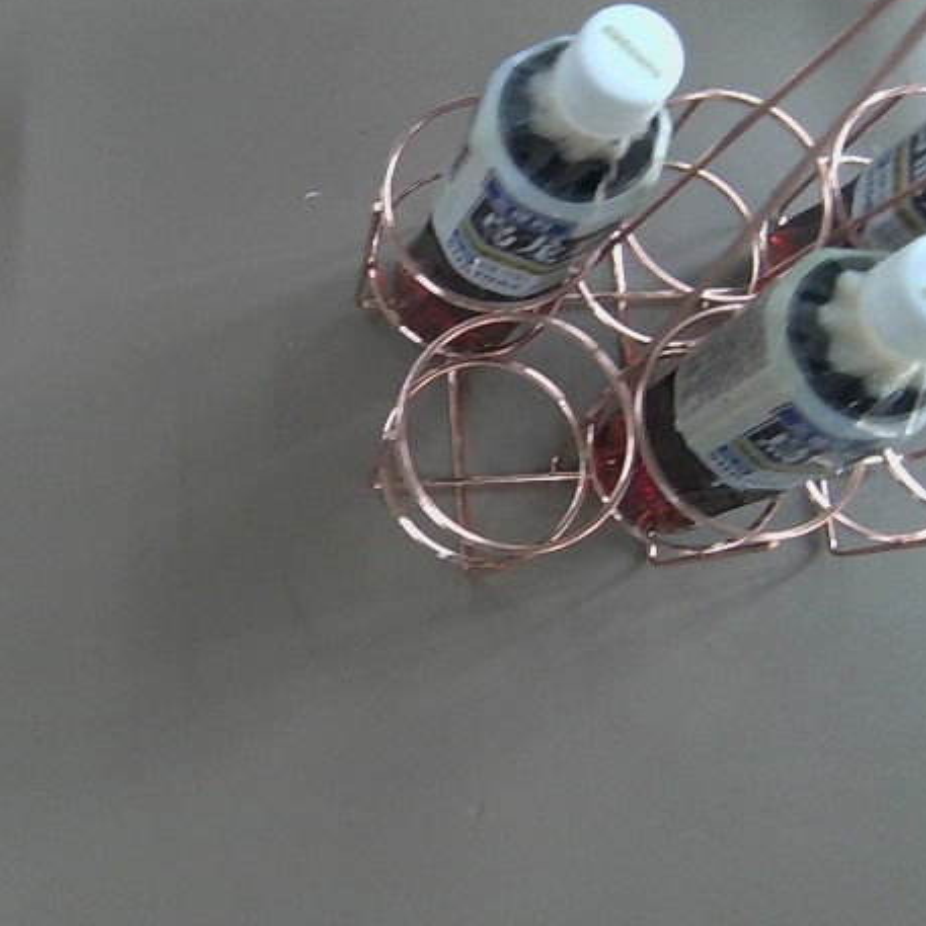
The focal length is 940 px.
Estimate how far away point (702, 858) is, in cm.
41.7
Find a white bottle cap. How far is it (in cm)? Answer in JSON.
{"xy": [619, 73], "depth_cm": 25.5}
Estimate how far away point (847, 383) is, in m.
0.270
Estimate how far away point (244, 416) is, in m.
0.444
